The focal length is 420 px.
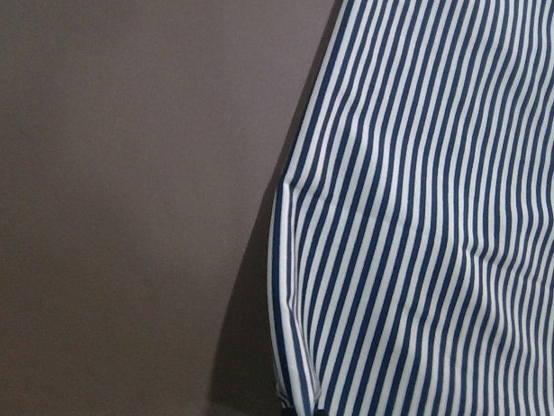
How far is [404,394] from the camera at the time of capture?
183 mm

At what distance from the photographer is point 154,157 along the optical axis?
6.89 inches

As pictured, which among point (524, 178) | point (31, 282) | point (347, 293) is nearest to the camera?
point (31, 282)

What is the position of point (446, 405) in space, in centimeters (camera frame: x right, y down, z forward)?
(7.6, 8.8, 18.7)

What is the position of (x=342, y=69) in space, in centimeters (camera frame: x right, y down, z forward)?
(3.2, -6.7, 20.2)

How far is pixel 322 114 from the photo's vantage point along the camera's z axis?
0.641ft

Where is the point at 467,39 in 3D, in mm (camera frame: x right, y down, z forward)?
(101, -90, 223)

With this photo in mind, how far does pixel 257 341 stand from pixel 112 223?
77mm

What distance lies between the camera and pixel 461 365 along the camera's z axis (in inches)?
7.64

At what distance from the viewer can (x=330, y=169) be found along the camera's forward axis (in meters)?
0.193

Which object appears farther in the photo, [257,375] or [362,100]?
[362,100]

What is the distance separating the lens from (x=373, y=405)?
0.180 m

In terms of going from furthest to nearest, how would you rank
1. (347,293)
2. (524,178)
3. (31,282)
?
(524,178)
(347,293)
(31,282)

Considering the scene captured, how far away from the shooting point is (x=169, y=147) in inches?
6.98

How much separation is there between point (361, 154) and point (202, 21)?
0.094 m

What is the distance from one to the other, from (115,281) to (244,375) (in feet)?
0.214

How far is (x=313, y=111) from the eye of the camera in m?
0.195

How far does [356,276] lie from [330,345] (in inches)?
1.25

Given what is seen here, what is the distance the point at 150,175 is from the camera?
0.570 feet

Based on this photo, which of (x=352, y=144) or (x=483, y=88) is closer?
(x=352, y=144)

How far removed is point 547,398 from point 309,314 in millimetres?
132

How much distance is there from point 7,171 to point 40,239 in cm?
2.9

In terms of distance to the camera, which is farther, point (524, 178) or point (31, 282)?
point (524, 178)
